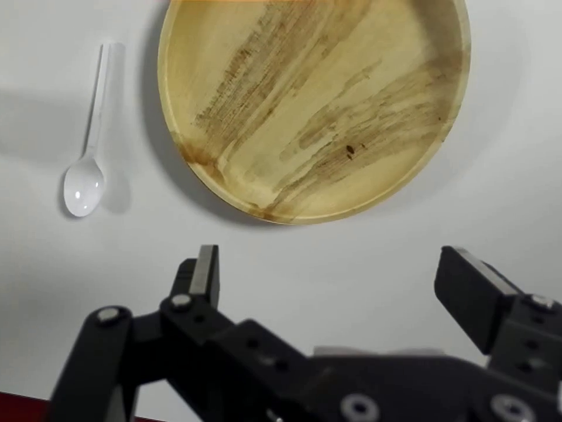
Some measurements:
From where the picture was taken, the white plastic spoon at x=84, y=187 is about 41.4 cm away.
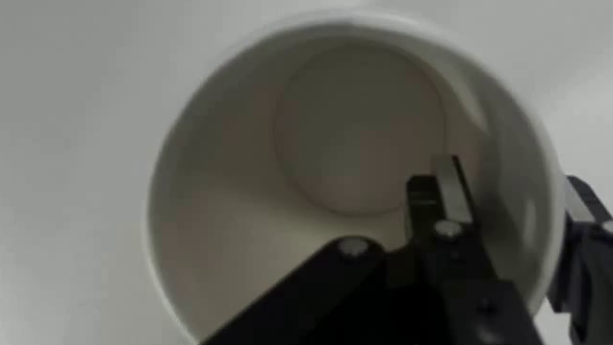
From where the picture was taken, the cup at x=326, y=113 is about 21.9 cm away.
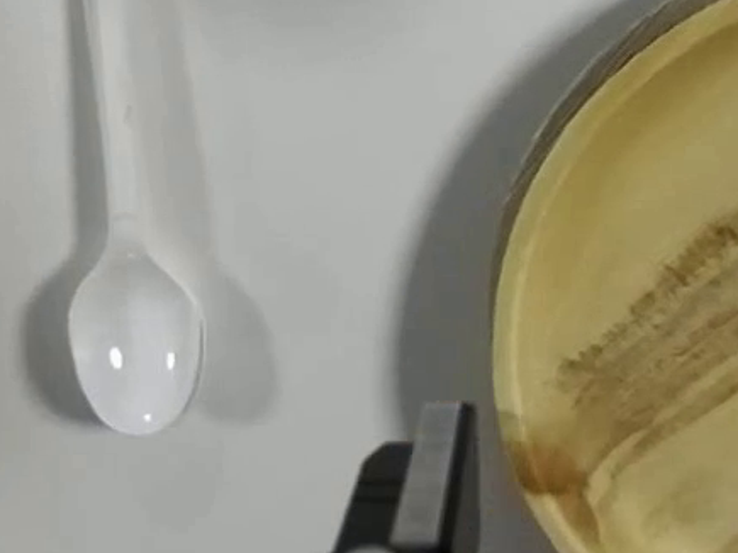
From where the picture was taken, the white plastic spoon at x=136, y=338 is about 40.3 cm away.
